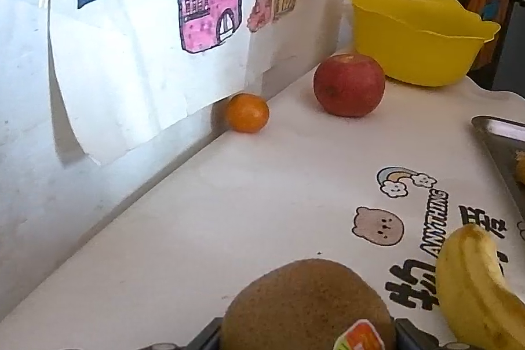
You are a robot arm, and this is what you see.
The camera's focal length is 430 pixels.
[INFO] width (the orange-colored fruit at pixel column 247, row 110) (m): 0.033
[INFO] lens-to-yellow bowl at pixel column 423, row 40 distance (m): 0.471
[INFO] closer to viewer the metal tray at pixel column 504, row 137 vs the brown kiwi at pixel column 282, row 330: brown kiwi
